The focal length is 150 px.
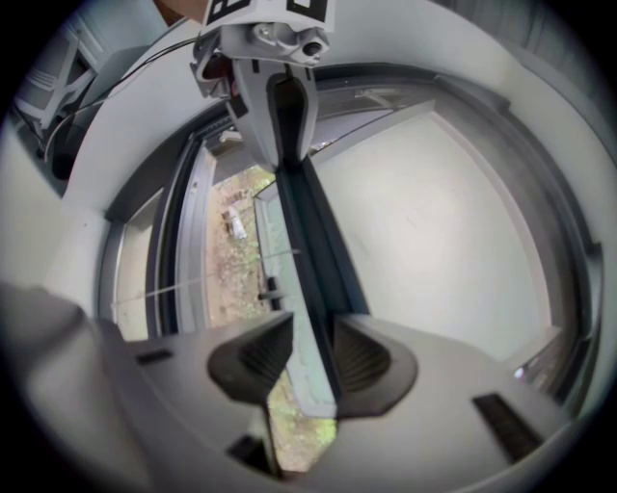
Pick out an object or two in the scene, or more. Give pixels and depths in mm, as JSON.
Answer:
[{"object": "bar", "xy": [313, 241], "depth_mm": 122}]

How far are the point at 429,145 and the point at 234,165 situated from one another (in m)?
0.669

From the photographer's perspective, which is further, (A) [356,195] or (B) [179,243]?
(A) [356,195]

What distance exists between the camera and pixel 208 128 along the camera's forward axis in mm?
272

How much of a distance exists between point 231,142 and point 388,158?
47.0 cm

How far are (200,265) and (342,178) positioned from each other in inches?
17.87

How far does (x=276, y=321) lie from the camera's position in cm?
9.2

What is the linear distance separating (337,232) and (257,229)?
44.7cm

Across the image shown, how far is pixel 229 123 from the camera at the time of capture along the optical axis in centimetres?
27.9

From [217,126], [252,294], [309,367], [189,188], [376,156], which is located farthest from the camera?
[252,294]

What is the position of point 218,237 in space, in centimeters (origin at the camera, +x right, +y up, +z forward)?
(-116.4, 6.3, 164.1)

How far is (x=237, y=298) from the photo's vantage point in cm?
152.0

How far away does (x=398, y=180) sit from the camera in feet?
1.141

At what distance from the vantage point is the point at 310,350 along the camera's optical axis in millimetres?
357

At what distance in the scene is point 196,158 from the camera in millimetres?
264

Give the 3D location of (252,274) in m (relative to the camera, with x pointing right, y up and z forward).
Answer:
(-0.750, -0.415, 1.745)

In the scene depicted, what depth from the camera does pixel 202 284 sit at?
25.4 centimetres

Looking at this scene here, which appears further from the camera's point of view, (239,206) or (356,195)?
(239,206)
